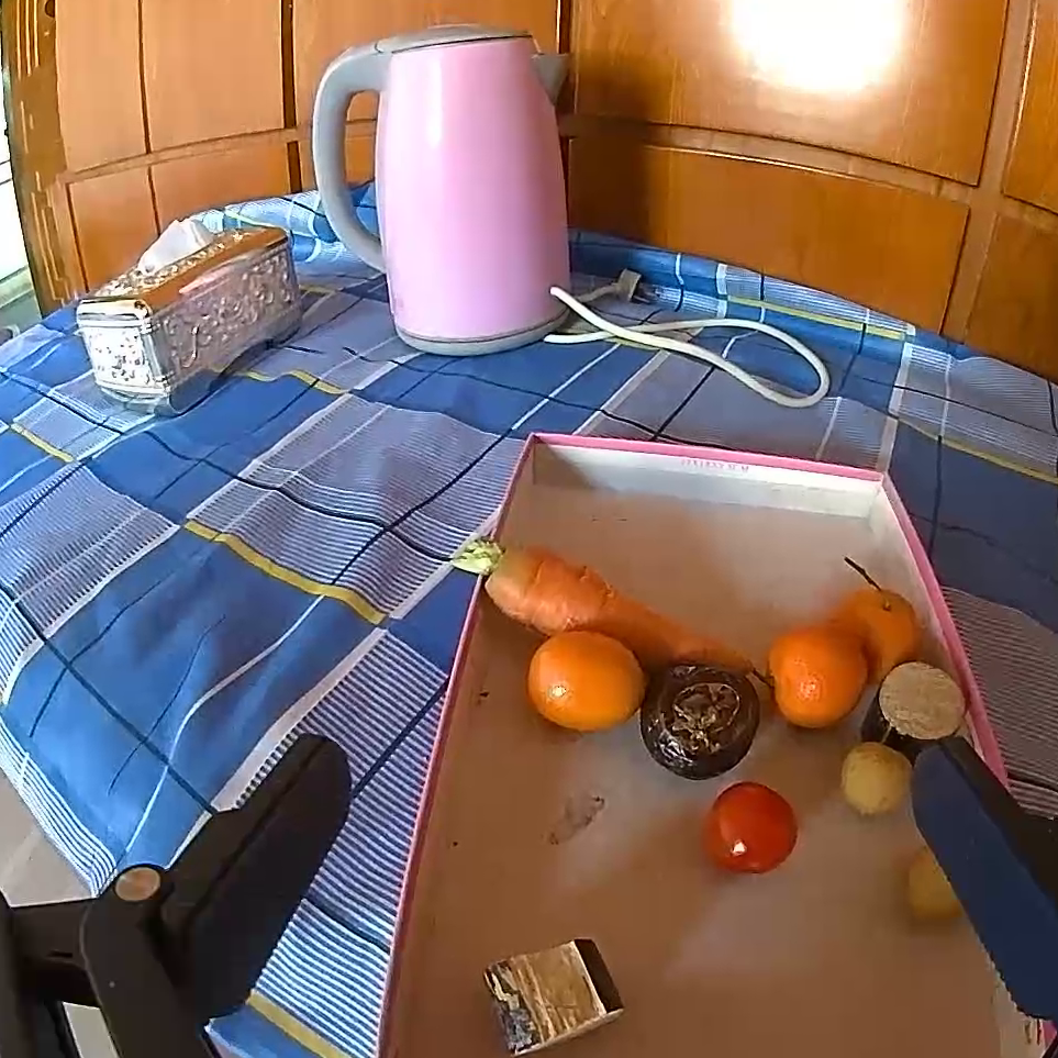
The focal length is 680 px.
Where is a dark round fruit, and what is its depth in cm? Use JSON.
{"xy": [699, 721], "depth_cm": 22.0}
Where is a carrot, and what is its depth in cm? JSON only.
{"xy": [570, 600], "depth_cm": 24.3}
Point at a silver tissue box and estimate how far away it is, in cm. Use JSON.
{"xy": [191, 314], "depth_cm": 40.5}
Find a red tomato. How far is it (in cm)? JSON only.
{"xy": [748, 827], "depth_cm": 19.0}
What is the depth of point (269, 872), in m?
0.075
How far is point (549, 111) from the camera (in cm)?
41.2
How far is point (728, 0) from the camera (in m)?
0.429
